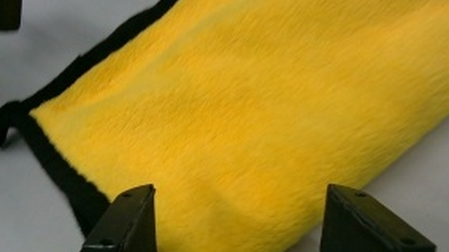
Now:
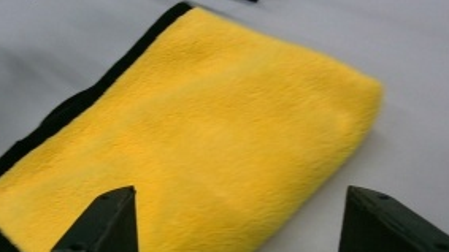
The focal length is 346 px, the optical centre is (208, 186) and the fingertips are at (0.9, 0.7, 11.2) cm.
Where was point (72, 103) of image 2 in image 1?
[139, 17]
